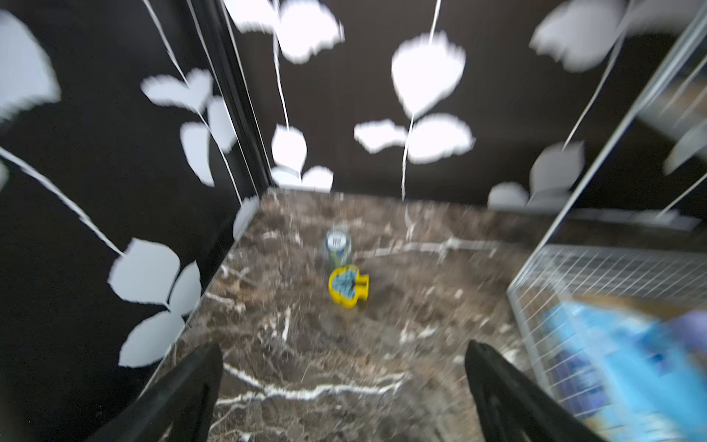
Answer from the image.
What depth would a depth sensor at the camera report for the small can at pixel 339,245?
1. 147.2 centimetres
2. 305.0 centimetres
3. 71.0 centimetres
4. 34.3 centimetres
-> 4
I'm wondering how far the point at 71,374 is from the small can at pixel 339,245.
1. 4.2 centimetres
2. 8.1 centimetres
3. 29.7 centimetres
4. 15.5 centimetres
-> 3
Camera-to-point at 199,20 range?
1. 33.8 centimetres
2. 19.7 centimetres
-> 1
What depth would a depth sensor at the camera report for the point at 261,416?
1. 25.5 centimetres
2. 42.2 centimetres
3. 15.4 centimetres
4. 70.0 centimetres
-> 1
